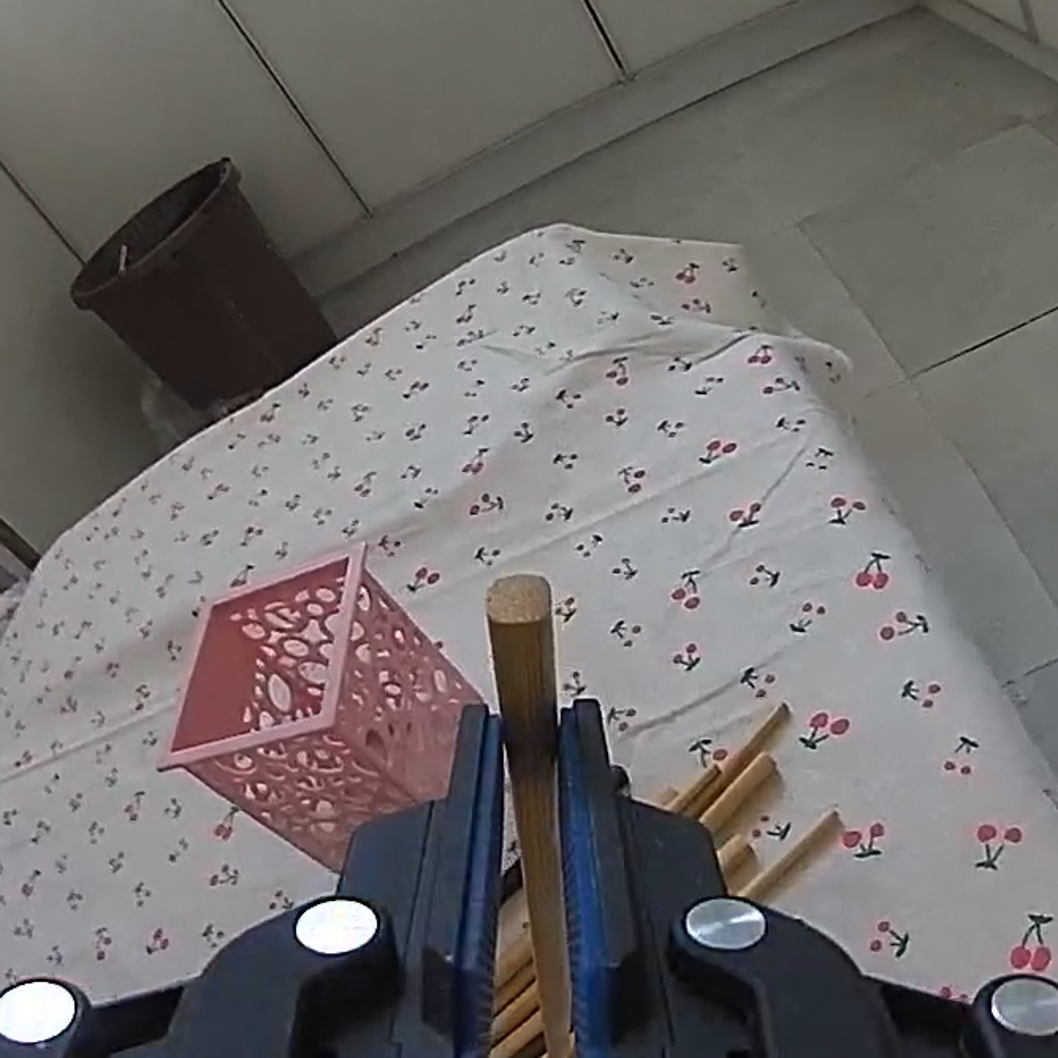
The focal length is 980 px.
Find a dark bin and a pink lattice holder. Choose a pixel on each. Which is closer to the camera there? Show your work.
Dark bin: at (192, 284), depth ≈ 105.9 cm
Pink lattice holder: at (289, 664), depth ≈ 37.0 cm
Comparison: 37.0 < 105.9
Answer: pink lattice holder
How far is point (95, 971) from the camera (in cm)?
39.3
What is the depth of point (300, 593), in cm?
35.2
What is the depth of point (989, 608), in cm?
59.6
